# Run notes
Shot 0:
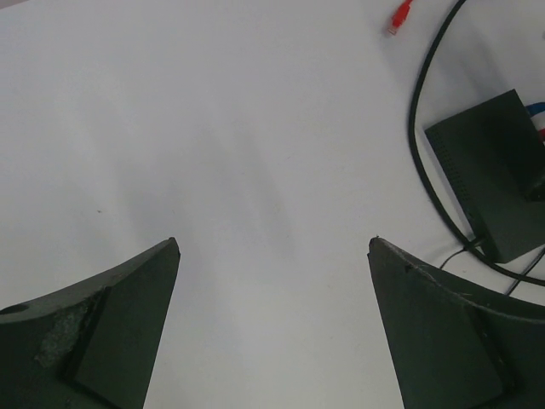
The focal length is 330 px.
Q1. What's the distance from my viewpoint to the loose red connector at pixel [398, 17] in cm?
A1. 36.1 cm

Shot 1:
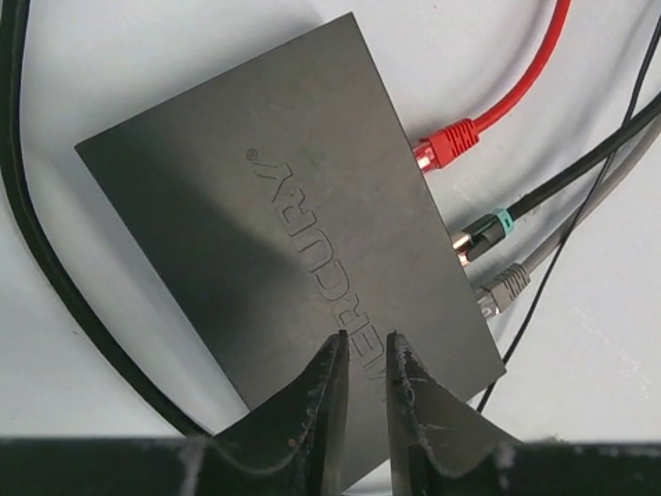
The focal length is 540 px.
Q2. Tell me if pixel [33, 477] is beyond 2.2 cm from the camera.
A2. Yes

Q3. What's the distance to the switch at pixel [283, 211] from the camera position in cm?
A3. 18.7 cm

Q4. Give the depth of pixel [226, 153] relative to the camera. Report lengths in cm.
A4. 17.9 cm

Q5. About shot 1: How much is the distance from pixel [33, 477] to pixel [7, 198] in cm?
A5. 17.2 cm

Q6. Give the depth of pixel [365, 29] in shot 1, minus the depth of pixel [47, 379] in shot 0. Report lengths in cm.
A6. 14.4 cm

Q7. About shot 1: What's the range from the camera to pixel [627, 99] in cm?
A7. 25.4 cm

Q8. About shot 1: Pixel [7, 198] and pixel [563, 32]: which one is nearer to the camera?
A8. Pixel [7, 198]

